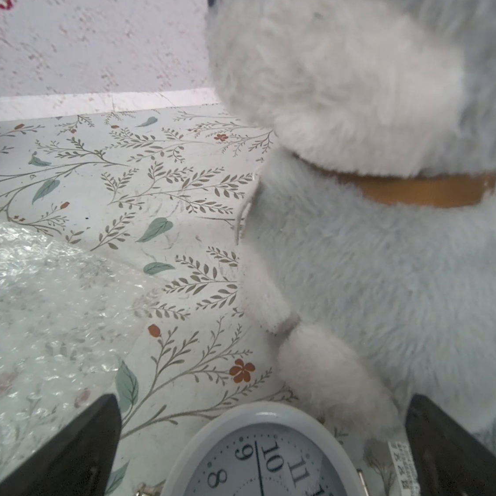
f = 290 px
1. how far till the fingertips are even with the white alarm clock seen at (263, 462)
0.4 in.
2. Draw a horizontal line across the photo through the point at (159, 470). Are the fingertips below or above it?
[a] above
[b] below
a
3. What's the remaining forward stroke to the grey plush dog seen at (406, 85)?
0.4 in.
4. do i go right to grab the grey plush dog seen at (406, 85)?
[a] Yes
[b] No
a
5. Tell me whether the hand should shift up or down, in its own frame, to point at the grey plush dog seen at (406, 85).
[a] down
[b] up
b
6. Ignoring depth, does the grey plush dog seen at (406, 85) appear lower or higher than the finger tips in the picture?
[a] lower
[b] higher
b
